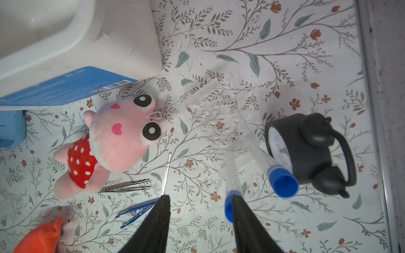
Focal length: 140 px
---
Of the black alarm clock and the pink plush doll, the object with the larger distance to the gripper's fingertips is the pink plush doll.
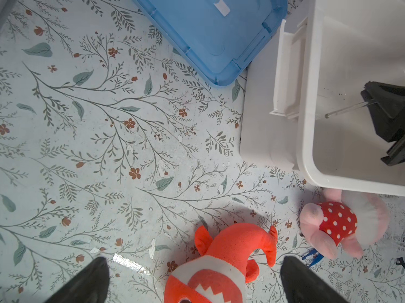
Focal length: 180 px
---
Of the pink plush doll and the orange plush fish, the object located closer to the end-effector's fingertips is the orange plush fish.
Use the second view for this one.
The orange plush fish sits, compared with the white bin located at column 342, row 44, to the left in the photo.
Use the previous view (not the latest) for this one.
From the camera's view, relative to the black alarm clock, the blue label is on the left.
